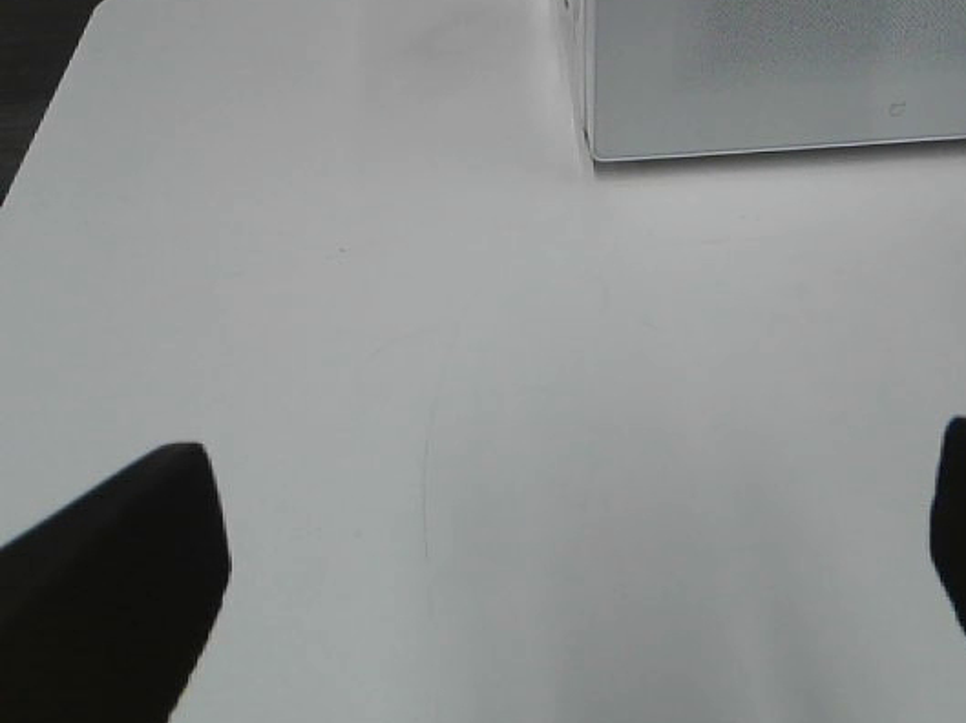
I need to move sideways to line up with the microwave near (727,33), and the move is 3.1 inches to the right.
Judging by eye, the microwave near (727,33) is 18.0 inches from the camera.
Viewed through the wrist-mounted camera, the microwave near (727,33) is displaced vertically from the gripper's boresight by 1.7 inches up.
